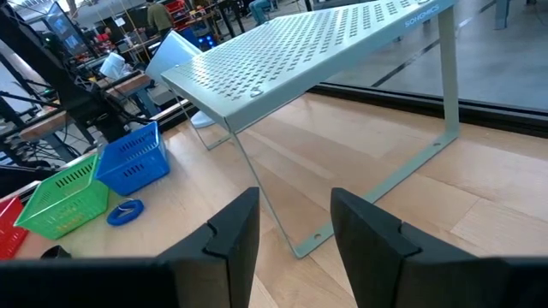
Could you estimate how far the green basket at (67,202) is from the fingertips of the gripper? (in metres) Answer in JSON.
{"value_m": 0.449}
